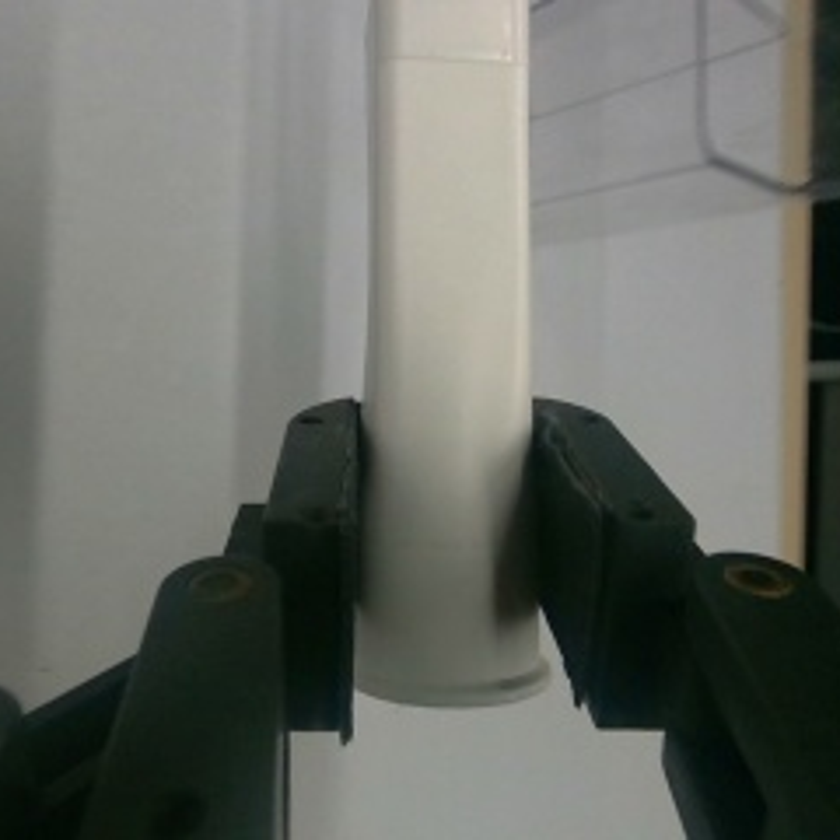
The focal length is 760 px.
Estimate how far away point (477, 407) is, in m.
0.087
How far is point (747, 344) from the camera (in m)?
0.338
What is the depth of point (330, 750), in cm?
19.0
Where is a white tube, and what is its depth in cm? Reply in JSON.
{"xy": [446, 264], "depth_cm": 8.8}
